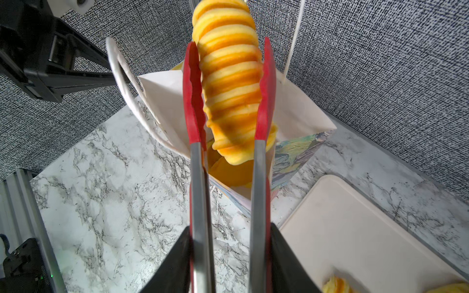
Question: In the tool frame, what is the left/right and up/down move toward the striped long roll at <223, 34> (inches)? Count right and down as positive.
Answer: -0.2, -3.9

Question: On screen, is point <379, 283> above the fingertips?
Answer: no

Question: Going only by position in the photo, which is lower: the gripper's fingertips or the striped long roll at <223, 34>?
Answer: the gripper's fingertips

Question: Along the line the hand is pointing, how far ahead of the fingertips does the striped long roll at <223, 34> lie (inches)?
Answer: 2.9

